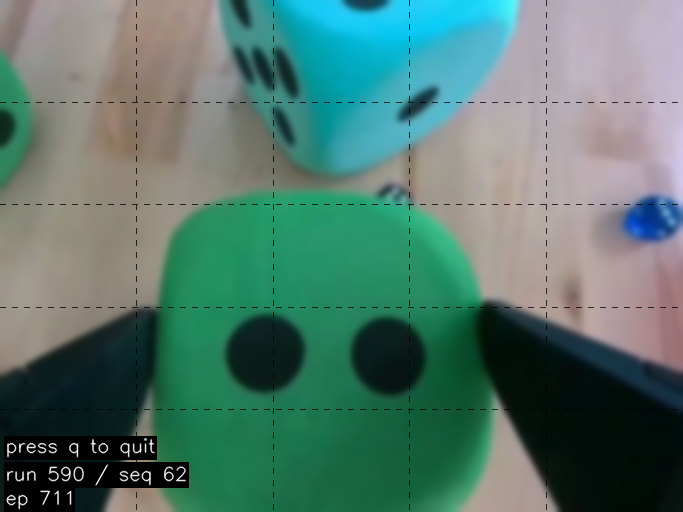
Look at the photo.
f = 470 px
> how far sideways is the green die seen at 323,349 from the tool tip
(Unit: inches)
Left by 0.1 inches.
